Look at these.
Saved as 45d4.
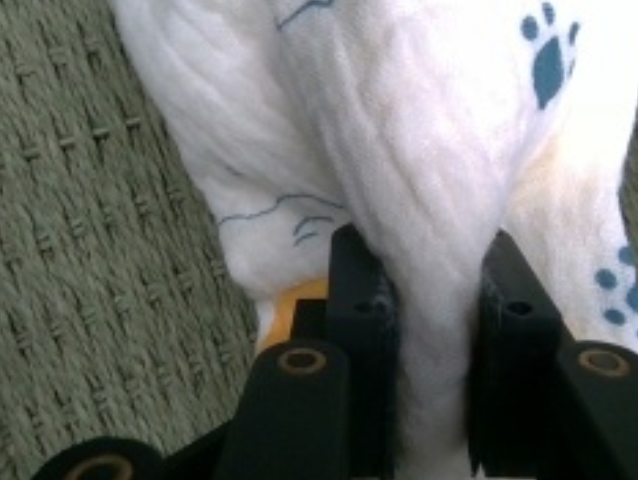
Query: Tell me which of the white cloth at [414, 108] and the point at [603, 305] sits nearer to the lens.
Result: the white cloth at [414, 108]
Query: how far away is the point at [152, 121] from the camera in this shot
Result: 18.7 cm
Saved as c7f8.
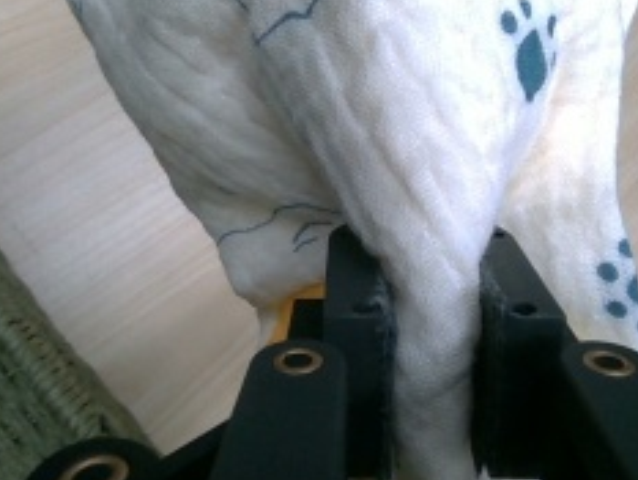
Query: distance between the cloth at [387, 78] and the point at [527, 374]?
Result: 4.3 cm
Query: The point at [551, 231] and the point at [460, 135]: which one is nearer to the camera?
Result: the point at [460, 135]
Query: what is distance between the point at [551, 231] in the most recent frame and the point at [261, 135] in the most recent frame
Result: 5.6 cm
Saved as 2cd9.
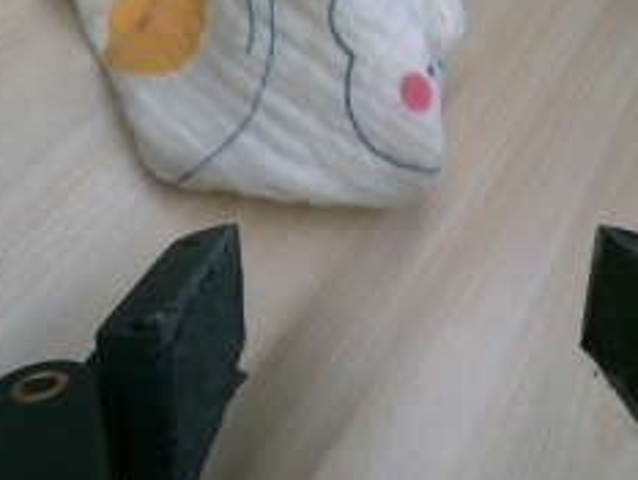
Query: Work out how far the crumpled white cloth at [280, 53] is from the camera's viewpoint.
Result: 13.0 cm
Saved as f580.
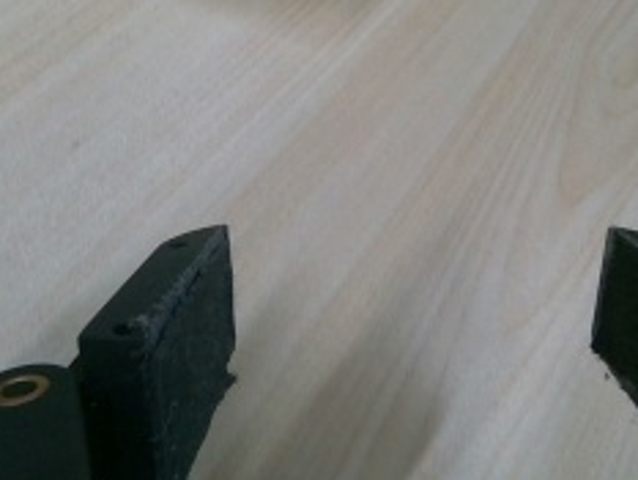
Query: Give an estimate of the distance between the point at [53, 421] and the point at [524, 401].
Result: 10.6 cm
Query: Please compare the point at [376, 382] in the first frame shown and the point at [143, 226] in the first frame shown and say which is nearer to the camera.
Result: the point at [376, 382] in the first frame shown
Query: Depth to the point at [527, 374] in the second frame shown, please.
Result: 7.7 cm
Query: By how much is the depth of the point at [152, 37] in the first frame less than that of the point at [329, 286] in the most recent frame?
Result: 3.7 cm
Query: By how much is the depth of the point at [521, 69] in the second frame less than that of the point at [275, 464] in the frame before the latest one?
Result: 5.0 cm
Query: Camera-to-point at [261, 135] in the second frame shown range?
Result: 9.5 cm
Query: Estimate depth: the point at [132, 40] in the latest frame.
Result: 14.5 cm
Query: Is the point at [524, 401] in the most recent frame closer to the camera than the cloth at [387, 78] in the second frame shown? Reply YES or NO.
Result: NO
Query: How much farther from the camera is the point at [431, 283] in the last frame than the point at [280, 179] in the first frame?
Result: 3.8 cm
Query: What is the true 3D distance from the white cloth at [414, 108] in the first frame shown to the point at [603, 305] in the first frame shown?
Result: 5.8 cm
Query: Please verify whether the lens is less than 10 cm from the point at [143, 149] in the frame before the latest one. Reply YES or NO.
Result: NO
